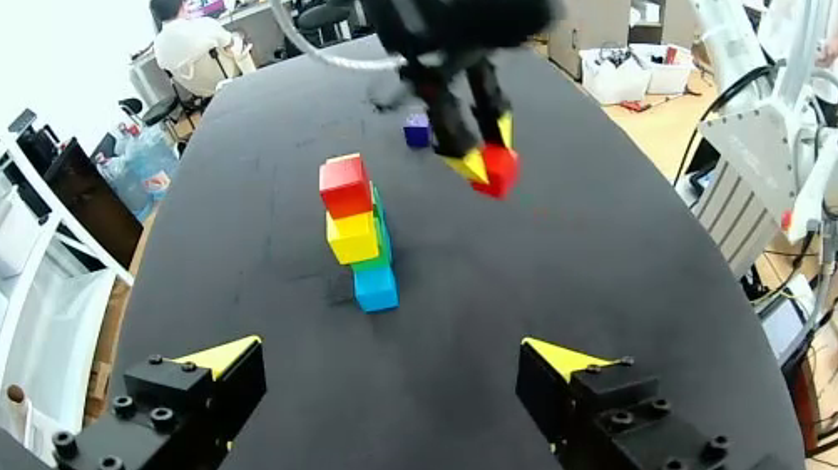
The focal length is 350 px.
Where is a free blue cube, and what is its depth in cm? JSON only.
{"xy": [375, 283], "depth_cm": 28.0}
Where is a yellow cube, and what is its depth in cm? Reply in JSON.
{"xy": [352, 236], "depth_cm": 24.4}
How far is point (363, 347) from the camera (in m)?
0.28
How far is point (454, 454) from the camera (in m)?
0.20
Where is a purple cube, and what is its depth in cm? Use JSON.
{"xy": [419, 132], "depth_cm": 42.2}
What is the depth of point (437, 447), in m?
0.21
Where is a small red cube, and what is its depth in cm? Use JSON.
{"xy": [500, 161], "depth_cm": 26.5}
